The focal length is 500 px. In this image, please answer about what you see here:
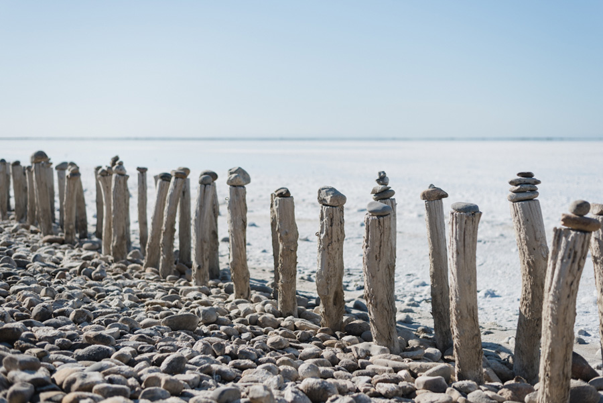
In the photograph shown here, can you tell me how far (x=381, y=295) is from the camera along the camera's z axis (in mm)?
4777

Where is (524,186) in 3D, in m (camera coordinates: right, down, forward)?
(1.94, -0.13, 4.36)

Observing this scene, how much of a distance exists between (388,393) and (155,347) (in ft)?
6.37

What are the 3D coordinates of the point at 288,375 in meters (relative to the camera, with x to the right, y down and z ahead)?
(-0.10, 1.37, 3.97)

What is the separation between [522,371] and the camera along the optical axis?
14.8 ft

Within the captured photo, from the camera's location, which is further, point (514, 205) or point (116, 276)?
point (116, 276)

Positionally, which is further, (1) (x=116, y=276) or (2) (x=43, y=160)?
(2) (x=43, y=160)

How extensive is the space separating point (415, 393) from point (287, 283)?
2138 mm

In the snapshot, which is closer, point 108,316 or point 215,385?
point 215,385

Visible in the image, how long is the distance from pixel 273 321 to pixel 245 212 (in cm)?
151

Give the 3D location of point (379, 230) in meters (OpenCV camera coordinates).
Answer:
(0.73, 0.27, 4.68)

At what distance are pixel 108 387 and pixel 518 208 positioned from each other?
3.51m

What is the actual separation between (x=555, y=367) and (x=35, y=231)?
10007 mm

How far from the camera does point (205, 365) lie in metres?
3.82

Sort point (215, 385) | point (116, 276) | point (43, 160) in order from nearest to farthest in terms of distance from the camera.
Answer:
point (215, 385) < point (116, 276) < point (43, 160)

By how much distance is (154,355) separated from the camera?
392 centimetres

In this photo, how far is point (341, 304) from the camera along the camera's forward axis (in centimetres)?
535

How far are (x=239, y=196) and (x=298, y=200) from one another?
1089 centimetres

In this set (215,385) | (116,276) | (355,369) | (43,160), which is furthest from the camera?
(43,160)

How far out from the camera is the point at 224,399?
324 centimetres

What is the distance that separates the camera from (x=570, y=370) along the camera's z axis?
3561 millimetres

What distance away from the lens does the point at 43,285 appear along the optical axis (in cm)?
574

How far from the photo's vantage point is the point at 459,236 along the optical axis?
162 inches
